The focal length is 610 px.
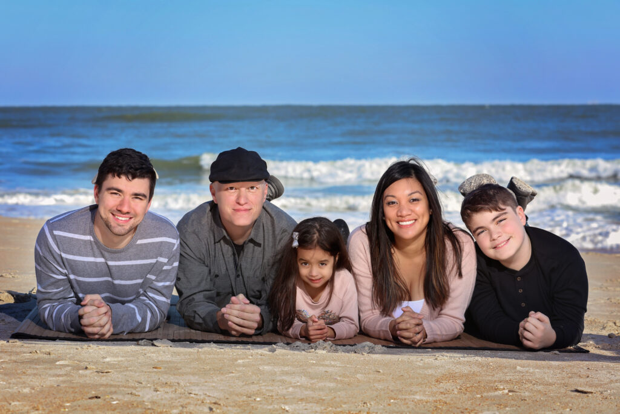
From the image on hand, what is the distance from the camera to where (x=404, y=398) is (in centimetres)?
261

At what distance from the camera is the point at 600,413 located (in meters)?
2.49

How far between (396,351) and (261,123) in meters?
30.4

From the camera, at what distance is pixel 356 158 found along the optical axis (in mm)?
20172

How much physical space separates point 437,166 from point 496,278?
1492cm

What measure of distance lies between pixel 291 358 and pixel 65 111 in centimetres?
5030

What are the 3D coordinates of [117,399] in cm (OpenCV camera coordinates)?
(-75, 75, 240)

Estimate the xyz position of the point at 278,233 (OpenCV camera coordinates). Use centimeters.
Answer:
(-22, 18, 427)

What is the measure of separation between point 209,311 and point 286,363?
1.06 m

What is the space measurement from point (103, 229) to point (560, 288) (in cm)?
289

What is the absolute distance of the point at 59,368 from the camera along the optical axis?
2.82 metres

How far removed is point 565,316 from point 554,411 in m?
1.54

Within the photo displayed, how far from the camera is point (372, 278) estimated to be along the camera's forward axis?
13.4ft

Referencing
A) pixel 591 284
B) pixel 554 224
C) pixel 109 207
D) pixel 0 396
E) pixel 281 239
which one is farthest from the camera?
pixel 554 224

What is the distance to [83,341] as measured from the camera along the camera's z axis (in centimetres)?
359

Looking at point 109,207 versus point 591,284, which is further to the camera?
point 591,284

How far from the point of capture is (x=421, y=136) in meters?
27.4

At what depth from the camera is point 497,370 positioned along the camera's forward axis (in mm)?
3148

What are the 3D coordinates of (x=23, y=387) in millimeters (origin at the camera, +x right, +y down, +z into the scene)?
(-1178, 739, 2523)

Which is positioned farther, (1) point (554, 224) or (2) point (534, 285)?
(1) point (554, 224)

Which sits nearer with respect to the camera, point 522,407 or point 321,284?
point 522,407

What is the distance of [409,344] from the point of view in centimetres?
385

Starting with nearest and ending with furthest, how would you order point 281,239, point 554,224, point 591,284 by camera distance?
point 281,239 → point 591,284 → point 554,224
